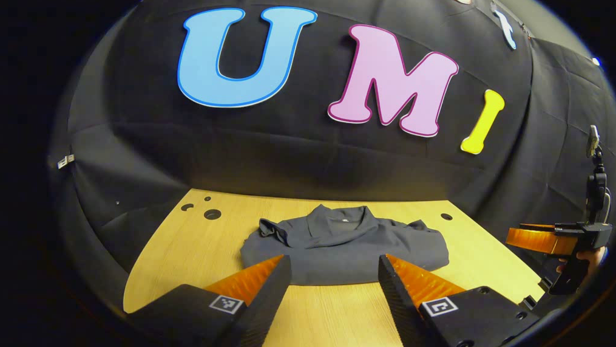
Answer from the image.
distance from camera to the surface at 447,138 ... 499 millimeters
distance from camera to the dark grey folded garment near 344,247 ... 456 millimeters
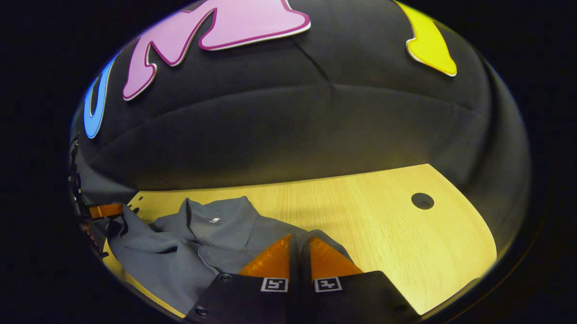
distance from camera to the wooden bench near 372,224 ... 206 millimeters
distance from camera to the garment near 197,238 ... 224 millimeters
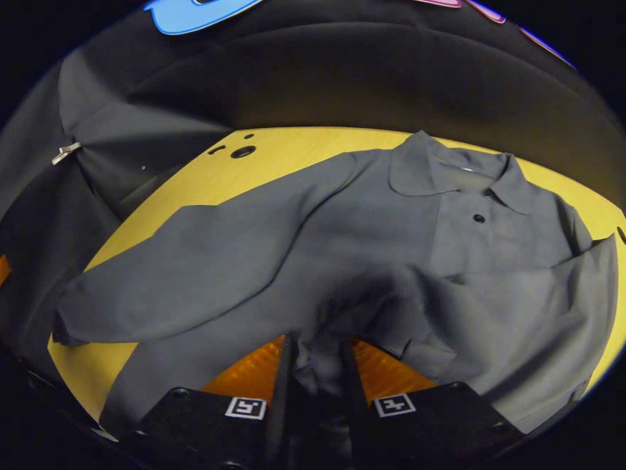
distance from camera to the surface at 333,383 ... 114 millimeters
distance from camera to the yellow wooden table near 293,150 ... 382 millimeters
